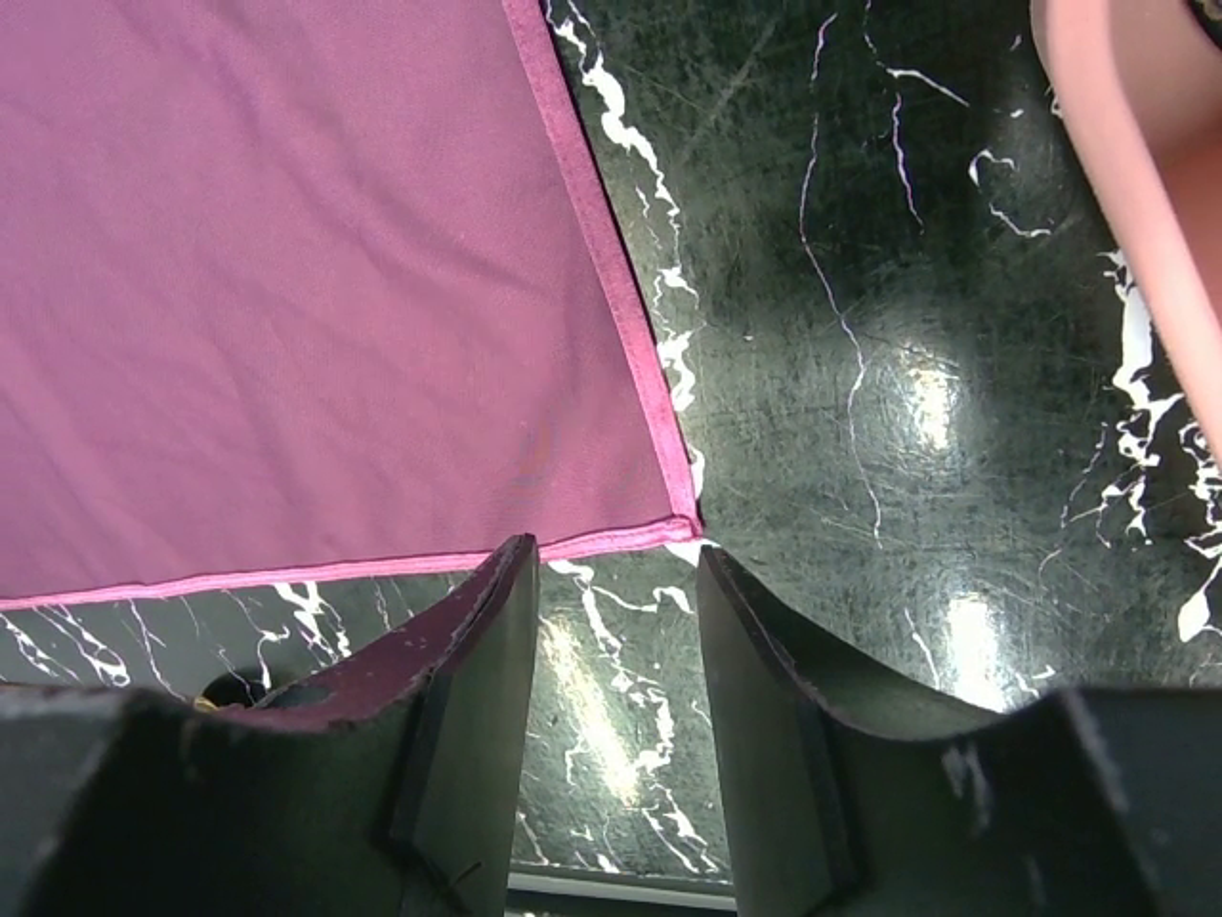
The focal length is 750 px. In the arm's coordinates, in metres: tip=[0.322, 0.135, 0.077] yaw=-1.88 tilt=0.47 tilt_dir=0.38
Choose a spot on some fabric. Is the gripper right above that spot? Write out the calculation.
Fabric: at (325, 335)
Spot straight below the gripper: (688, 420)
Offset right in the picture ≈ -0.113 m
Offset up in the picture ≈ 0.014 m
Picture right, in the arm's axes = (cos(yaw), sin(yaw)) = (cos(-1.88), sin(-1.88)) = (-0.304, -0.953)
Picture up, in the arm's axes = (-sin(yaw), cos(yaw)) = (0.953, -0.304)
Move = offset right × picture right + offset up × picture up = -0.113 × (-0.304, -0.953) + 0.014 × (0.953, -0.304) = (0.048, 0.103) m
Goal = tip + move = (0.322, 0.135) + (0.048, 0.103) = (0.370, 0.238) m
Distance to move = √(0.048² + 0.103²) = 0.114 m
Lined up (within 0.02 m)? 0.114 ≥ 0.02, so no
